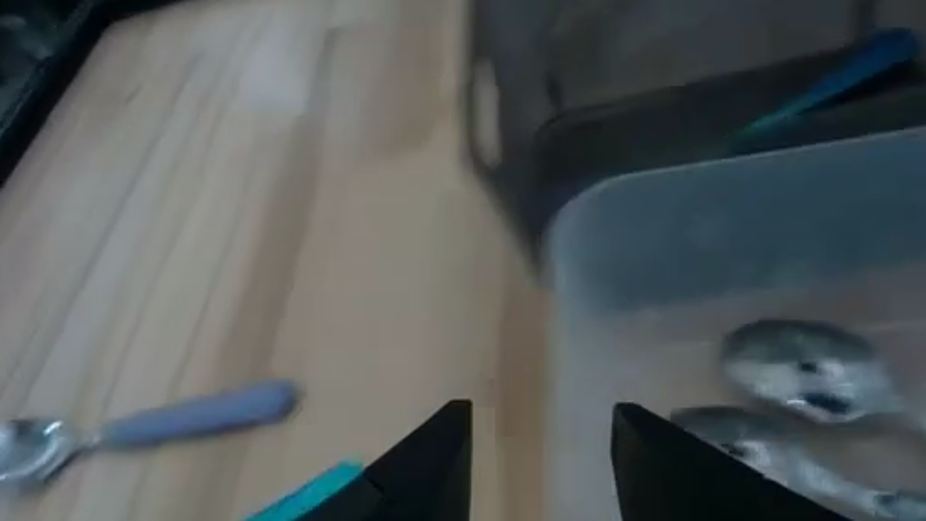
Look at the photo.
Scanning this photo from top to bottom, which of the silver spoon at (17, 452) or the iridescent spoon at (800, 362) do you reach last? the silver spoon
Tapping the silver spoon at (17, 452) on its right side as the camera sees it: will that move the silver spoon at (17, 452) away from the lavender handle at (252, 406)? yes
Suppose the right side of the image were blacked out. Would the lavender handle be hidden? no
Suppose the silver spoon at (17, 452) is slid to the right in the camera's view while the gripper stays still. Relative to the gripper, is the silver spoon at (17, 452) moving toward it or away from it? toward it
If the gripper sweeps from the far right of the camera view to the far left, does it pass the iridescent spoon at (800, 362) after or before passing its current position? before
